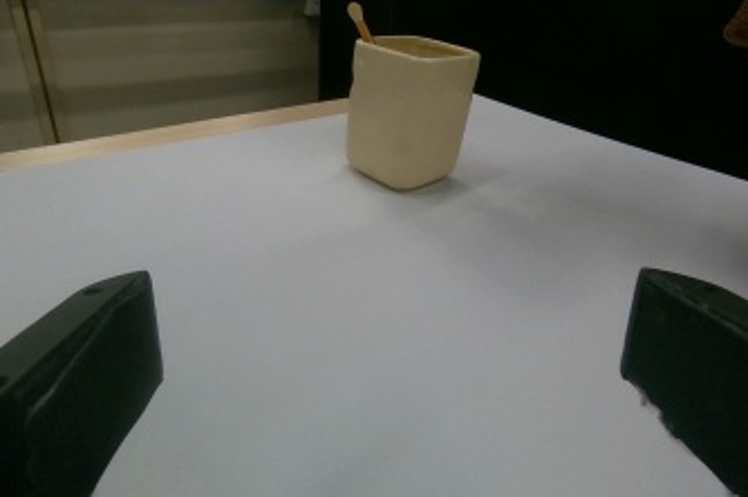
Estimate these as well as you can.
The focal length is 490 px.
Prompt: Determine the physical width of the cup. Use mm.
Response: 97

